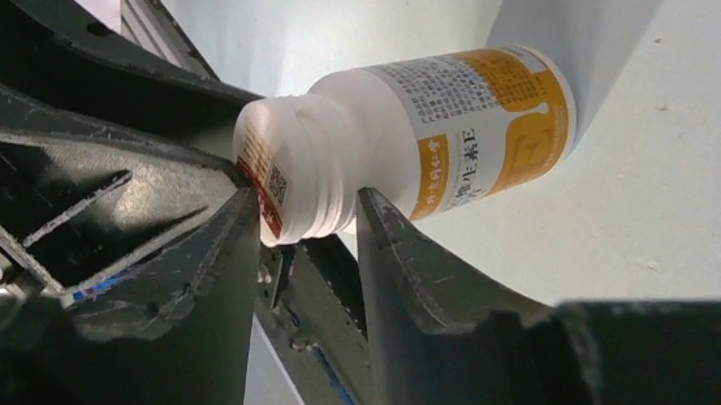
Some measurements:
Q: How far past the fingertips, in the pointing direction, is the bottle @ <437, 129>? Use inches. Tell me briefly.
A: About 0.7 inches.
Q: Sideways, where's the bottle @ <437, 129> compared to the fingertips? Use inches. Tell me briefly.
A: 1.4 inches to the right, approximately.
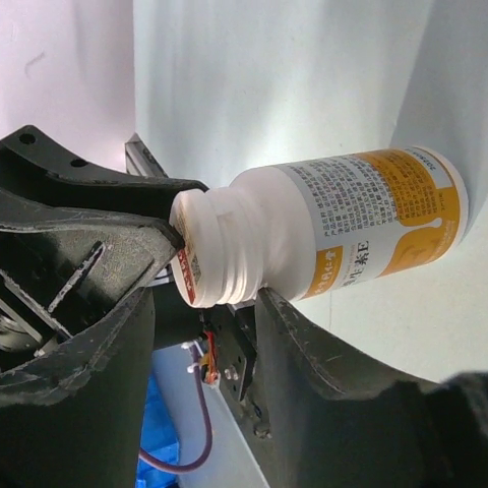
Q: How far past the fingertips, in the pointing direction, is the bottle @ <316, 224>? Use inches. Tell me briefly.
A: About 0.6 inches.
Q: Sideways, where's the bottle @ <316, 224> compared to the fingertips? Use inches. Tell me briefly.
A: 1.4 inches to the right, approximately.
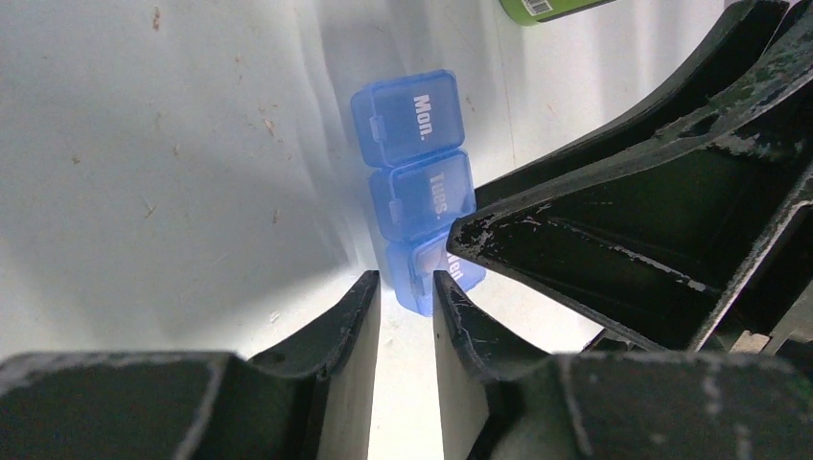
Q: How far past the fingertips, in the pointing direction, is the blue translucent pill box @ <407, 119>? Use inches. Tell me briefly.
A: About 1.4 inches.
